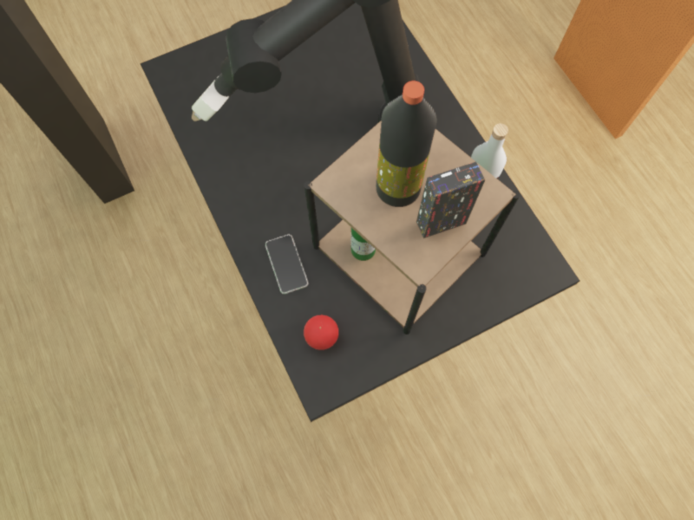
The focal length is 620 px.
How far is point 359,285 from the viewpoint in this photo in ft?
4.78

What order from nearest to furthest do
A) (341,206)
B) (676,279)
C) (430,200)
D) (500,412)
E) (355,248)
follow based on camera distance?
(430,200) → (341,206) → (355,248) → (500,412) → (676,279)

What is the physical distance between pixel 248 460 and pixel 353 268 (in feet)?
3.57

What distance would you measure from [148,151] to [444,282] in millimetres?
1704

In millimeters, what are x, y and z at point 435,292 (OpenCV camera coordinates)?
(209, 76, 1444)

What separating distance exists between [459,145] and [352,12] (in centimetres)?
51.4

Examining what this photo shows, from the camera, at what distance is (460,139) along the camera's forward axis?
1605 millimetres

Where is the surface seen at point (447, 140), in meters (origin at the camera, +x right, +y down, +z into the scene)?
(0.201, -0.239, 1.233)

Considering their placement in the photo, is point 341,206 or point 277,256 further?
point 277,256

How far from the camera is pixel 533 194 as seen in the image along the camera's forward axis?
101.43 inches

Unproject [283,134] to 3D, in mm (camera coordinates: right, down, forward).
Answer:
(-167, -328, 1612)

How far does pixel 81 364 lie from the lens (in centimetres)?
233.6

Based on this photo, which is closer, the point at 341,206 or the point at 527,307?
the point at 341,206

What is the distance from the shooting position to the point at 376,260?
1.47m

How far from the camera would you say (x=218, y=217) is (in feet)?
5.02

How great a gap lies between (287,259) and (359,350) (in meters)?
0.28

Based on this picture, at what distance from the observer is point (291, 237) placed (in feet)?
4.93

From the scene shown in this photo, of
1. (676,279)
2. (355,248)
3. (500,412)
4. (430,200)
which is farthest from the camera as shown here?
(676,279)

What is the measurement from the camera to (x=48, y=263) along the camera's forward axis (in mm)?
2479

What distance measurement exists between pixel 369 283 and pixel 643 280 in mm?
1497

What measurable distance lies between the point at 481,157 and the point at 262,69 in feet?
1.66

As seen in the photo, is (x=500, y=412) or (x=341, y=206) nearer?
(x=341, y=206)

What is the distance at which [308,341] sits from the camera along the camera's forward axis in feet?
4.50
